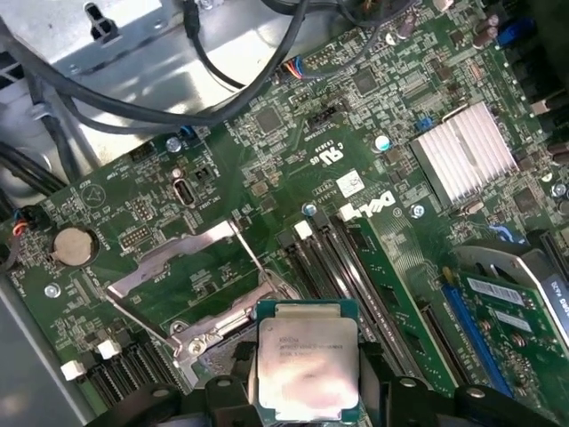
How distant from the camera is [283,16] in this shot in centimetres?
20.6

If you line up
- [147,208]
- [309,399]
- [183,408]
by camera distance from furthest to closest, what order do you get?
1. [147,208]
2. [309,399]
3. [183,408]

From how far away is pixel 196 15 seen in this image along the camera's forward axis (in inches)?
7.54

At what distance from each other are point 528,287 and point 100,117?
226mm

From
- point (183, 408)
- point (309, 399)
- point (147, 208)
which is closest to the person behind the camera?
point (183, 408)

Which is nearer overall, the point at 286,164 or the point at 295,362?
the point at 295,362

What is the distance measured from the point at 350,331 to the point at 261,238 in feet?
0.234

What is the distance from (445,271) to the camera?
0.640 feet

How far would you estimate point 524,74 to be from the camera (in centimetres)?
20.2

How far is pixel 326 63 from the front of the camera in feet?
0.641

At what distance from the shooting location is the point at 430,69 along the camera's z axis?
0.200m

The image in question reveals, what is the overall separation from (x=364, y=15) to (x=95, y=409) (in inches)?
10.17

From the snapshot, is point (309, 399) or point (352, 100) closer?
point (309, 399)

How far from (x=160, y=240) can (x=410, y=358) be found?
0.508ft

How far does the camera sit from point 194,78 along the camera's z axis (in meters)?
0.203

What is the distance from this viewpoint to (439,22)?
200mm

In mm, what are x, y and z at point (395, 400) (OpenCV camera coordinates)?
(32, 52, 99)

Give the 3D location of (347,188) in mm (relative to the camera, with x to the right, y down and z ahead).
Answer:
(36, -16, 198)

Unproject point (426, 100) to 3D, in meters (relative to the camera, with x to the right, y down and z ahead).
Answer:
(0.082, -0.067, 0.200)

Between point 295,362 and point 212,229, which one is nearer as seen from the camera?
point 295,362

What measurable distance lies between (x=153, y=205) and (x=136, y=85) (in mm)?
71

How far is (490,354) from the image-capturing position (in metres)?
0.195

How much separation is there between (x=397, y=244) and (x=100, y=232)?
16.4 centimetres
